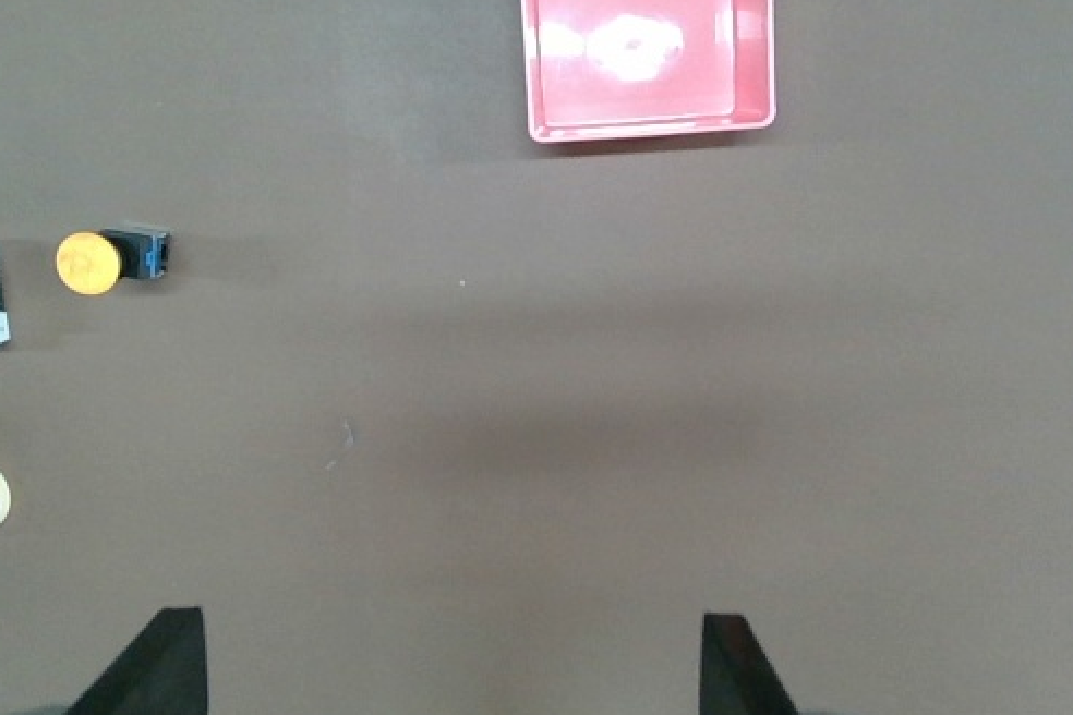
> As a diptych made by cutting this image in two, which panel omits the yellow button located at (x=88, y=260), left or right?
right
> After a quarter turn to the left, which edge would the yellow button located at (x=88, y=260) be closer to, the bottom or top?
bottom
